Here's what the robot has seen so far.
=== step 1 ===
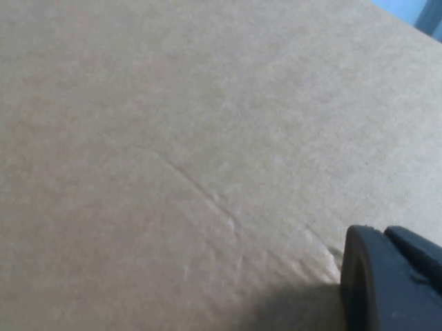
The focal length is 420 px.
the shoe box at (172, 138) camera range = 5.8 inches
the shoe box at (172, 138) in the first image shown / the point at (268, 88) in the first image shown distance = 1.9 inches
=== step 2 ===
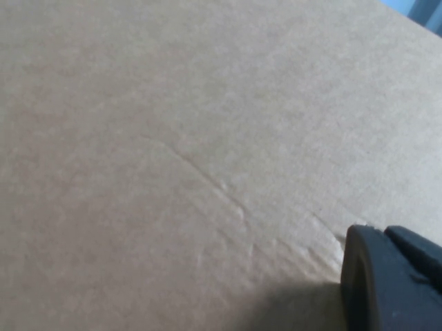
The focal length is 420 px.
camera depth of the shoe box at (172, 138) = 5.7 inches
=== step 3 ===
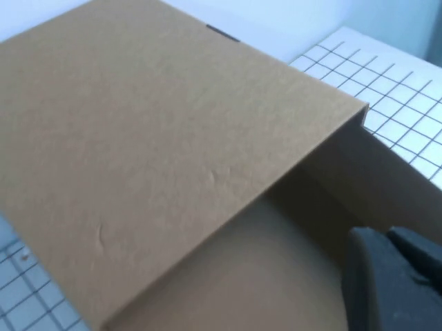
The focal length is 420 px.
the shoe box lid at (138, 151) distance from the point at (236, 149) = 3.2 inches
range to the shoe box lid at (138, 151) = 13.6 inches
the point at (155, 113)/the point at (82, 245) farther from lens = The point at (155, 113)
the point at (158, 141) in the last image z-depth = 13.9 inches
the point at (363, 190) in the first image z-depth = 5.8 inches
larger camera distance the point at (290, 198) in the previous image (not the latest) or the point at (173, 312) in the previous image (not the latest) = The point at (290, 198) in the previous image (not the latest)
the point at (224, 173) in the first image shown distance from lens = 5.6 inches
